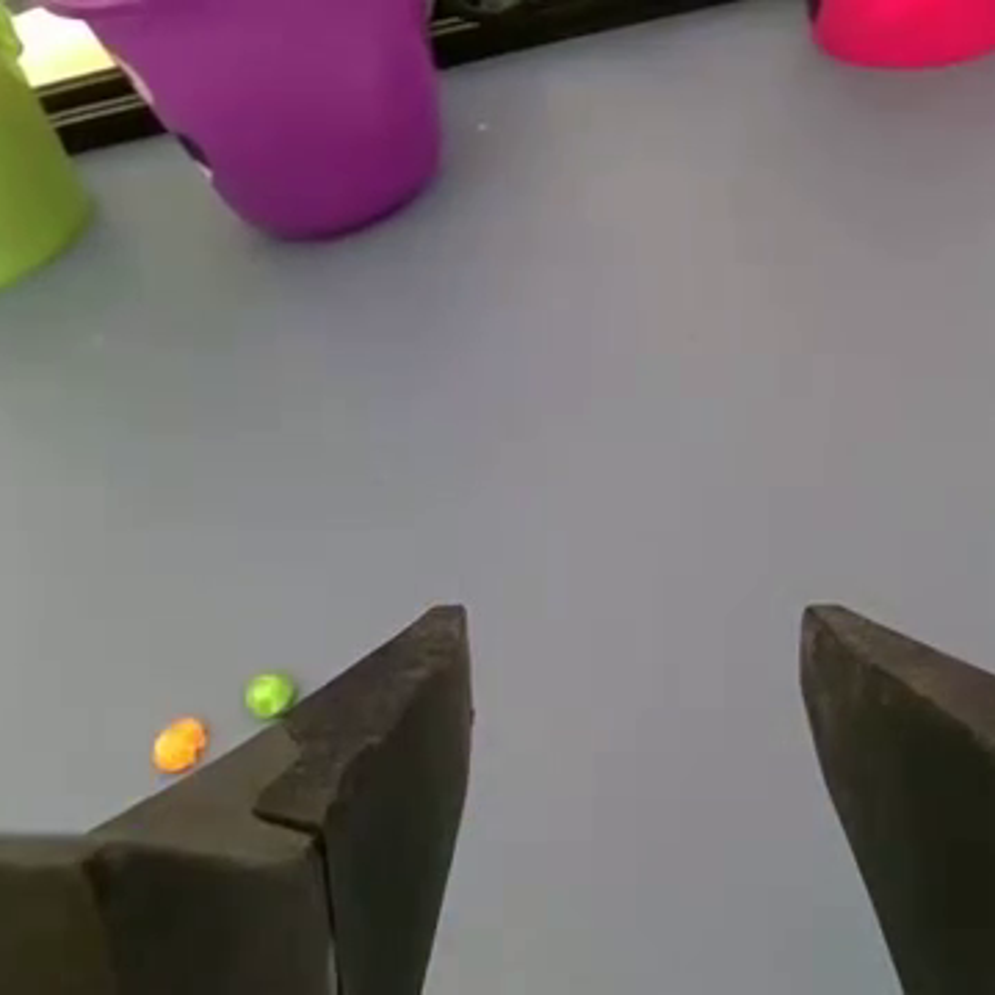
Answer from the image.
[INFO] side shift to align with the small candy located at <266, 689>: 0.098m to the left
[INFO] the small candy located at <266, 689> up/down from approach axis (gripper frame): 0.090m down
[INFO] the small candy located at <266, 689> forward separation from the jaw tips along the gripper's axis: 0.141m
